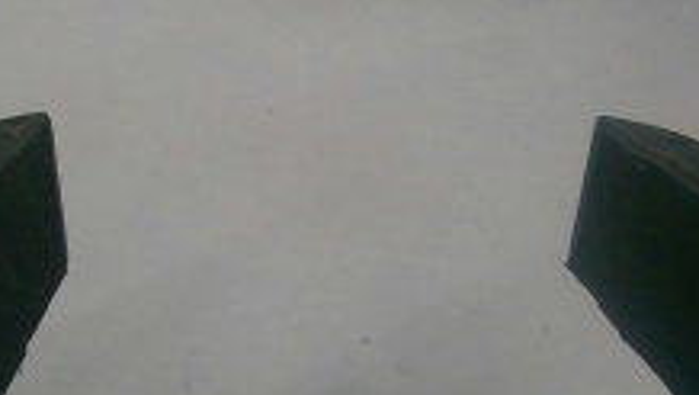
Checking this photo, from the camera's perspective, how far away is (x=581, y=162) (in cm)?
20.8

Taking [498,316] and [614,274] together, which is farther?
[498,316]

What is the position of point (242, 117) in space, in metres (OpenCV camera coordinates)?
(-0.033, -0.025, 0.211)

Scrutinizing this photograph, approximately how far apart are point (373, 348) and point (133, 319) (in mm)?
55

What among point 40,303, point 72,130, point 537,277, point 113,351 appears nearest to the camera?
point 40,303

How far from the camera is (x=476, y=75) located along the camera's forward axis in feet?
0.769

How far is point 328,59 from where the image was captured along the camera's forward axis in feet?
0.770

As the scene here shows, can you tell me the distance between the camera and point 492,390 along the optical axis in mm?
152

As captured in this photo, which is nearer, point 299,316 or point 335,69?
point 299,316

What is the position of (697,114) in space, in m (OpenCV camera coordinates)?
(0.108, -0.026, 0.227)

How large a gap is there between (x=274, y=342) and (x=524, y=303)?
6.0cm

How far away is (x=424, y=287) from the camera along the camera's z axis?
0.170 metres

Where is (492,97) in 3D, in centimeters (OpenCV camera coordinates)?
(4.5, -3.2, 22.6)

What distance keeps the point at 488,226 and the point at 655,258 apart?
0.309 ft

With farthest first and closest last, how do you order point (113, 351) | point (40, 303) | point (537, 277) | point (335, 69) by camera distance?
point (335, 69)
point (537, 277)
point (113, 351)
point (40, 303)

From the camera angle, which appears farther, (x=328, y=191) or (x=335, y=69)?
(x=335, y=69)

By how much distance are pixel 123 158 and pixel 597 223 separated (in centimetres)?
13.6

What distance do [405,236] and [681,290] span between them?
97mm

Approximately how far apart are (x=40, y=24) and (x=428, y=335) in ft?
0.583

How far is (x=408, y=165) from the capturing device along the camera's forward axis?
20.1 cm

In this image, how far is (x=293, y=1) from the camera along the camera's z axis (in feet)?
0.854

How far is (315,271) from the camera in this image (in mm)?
171

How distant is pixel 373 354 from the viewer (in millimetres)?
156
